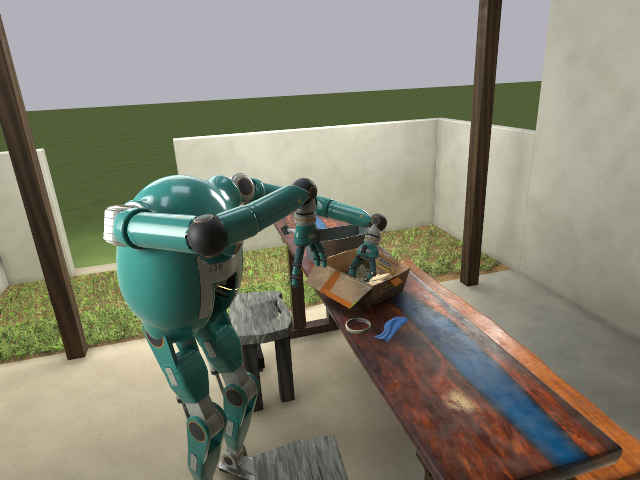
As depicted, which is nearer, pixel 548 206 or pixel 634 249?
pixel 634 249

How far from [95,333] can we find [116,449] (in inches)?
44.54

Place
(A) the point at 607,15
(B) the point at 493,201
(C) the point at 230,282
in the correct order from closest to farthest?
1. (C) the point at 230,282
2. (A) the point at 607,15
3. (B) the point at 493,201

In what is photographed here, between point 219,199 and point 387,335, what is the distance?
688 millimetres

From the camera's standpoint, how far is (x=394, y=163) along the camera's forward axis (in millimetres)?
4406

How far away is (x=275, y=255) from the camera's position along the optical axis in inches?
162.45

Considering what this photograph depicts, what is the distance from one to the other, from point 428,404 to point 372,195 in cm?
343.1

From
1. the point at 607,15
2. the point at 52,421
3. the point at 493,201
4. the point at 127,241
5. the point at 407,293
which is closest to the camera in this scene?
the point at 127,241

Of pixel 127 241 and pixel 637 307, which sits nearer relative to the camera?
pixel 127 241

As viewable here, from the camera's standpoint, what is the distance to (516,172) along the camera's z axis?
3.412 meters

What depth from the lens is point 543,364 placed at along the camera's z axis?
173.2 cm

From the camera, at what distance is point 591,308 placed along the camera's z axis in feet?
9.536

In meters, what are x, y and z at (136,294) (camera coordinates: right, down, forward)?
(-0.552, 0.164, 1.346)

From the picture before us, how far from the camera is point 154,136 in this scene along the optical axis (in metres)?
14.134

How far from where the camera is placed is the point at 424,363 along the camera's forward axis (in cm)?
130.0

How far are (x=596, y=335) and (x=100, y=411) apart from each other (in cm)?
283.5

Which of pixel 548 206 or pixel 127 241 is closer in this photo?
pixel 127 241

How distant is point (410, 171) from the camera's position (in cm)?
448.3

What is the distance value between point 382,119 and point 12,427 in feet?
49.717

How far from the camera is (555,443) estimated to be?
100.4 cm

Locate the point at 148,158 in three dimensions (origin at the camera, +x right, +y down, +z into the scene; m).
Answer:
(-3.839, -1.824, 10.006)

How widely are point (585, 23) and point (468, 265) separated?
1.688 meters

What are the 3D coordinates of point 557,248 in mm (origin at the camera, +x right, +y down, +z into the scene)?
(1656, 59, 3118)
